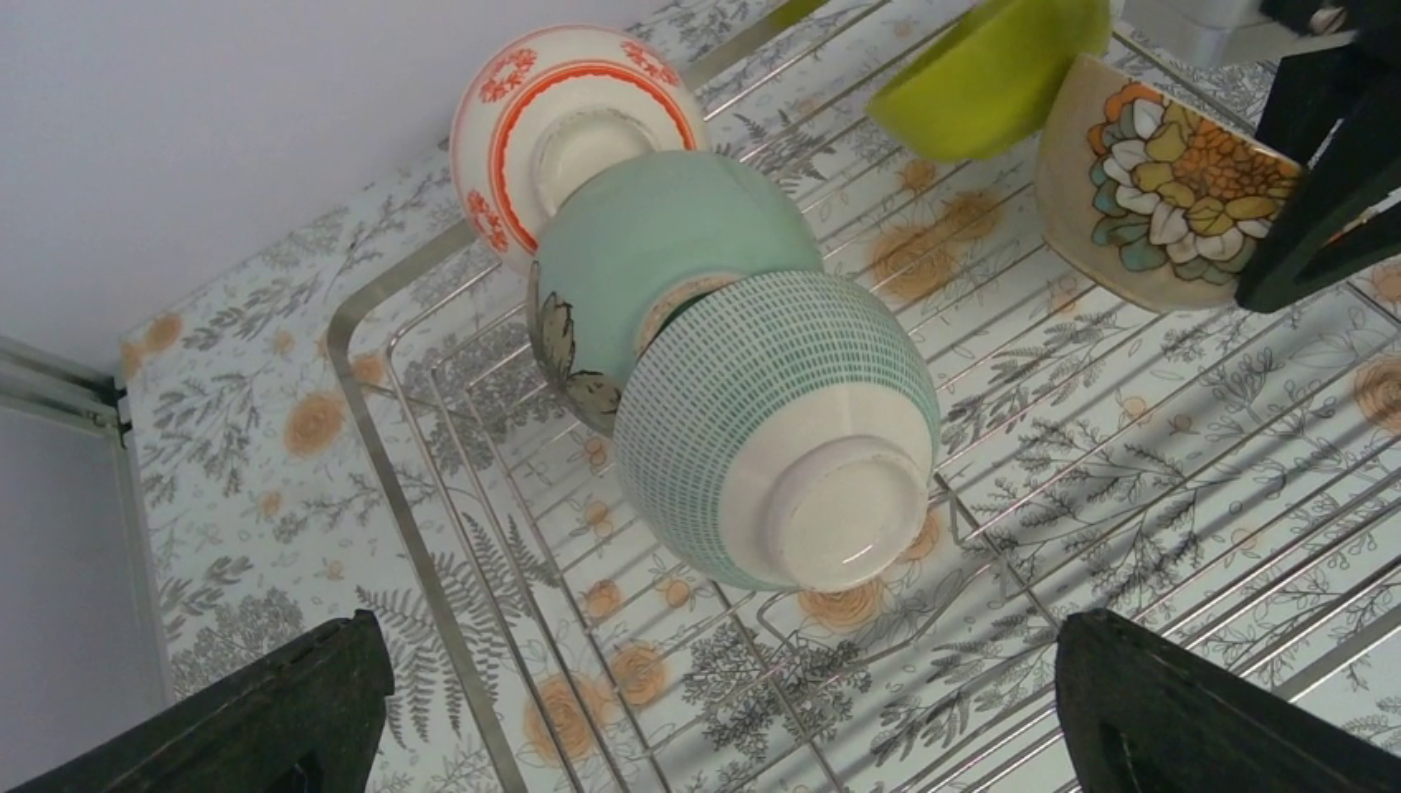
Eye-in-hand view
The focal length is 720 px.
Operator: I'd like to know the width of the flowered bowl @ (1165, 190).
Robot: I'd estimate 3.1 inches.
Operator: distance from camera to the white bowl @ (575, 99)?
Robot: Roughly 10.4 inches from the viewpoint.
